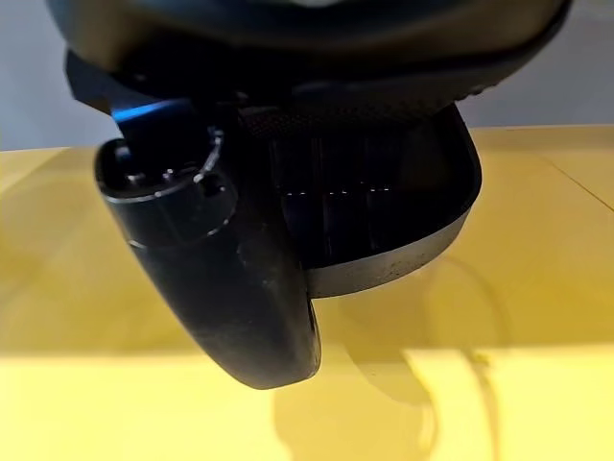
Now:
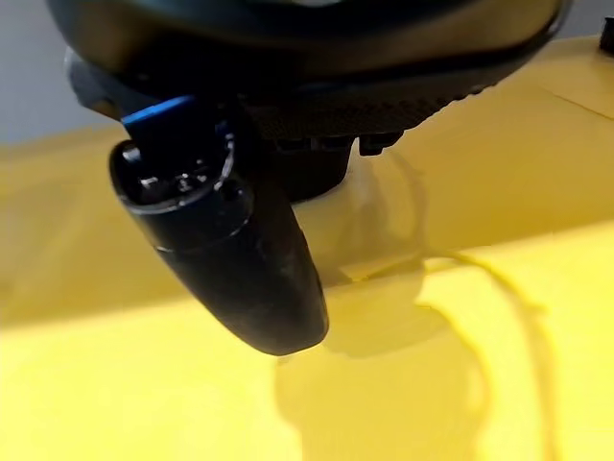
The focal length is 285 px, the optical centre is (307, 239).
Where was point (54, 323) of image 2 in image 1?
[108, 359]
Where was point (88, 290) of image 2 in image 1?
[139, 330]
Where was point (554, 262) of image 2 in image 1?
[565, 380]
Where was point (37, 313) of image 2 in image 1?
[93, 345]
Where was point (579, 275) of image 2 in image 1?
[586, 397]
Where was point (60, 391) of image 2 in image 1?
[113, 431]
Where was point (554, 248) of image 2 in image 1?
[567, 364]
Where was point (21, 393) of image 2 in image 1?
[76, 426]
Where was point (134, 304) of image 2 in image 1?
[180, 353]
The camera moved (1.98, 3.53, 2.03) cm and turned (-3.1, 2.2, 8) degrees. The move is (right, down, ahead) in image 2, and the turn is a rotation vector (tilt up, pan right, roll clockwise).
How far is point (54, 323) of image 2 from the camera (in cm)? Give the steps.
In image 1: (108, 359)
Lens distortion: small
Corrected for the turn = (108, 359) rotated by (3.1, -2.2, -8) degrees = (114, 371)
Disparity in x = 114 - 54 = 60 px
Pixels from centre = 114 - 307 = -193 px
Depth = (focal length × move right - pixels from centre × move ahead) / disparity = (285 × 1.98 - (-193) × 2.03) / 60 = (564.3 - (-391.79)) / 60 = 956.09 / 60 = 15.9 cm
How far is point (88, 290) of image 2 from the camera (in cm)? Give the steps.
In image 1: (139, 330)
Lens distortion: small
Corrected for the turn = (139, 330) rotated by (3.1, -2.2, -8) degrees = (141, 338)
Disparity in x = 141 - 88 = 53 px
Pixels from centre = 141 - 307 = -166 px
Depth = (focal length × move right - pixels from centre × move ahead) / disparity = (285 × 1.98 - (-166) × 2.03) / 53 = (564.3 - (-336.98)) / 53 = 901.28 / 53 = 17.0 cm
